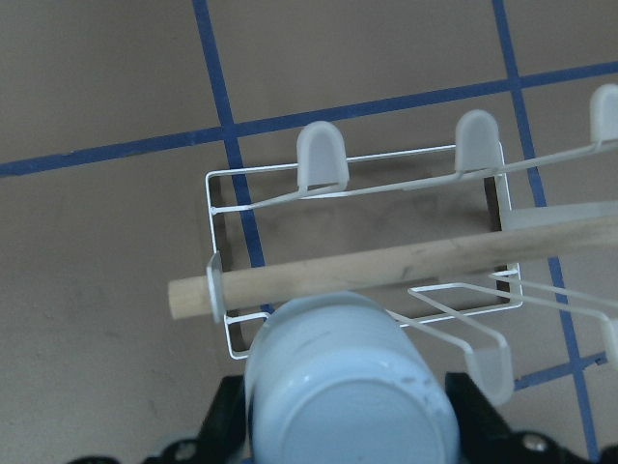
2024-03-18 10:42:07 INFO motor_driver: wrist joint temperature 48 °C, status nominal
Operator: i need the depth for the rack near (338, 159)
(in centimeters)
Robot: 17.9
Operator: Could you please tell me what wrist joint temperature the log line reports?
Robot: 48 °C
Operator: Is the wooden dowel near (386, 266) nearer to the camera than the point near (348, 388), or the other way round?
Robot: point near (348, 388)
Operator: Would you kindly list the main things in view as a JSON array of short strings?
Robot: ["pale blue rounded object", "white wire rack", "wooden rod", "black gripper fingers", "grey surface with blue lines"]
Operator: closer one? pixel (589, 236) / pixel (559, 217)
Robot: pixel (589, 236)
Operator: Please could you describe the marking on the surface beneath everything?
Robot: The surface is grey with dark blue lines crossing to form a large grid.
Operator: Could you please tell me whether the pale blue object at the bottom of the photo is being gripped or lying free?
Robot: Being gripped
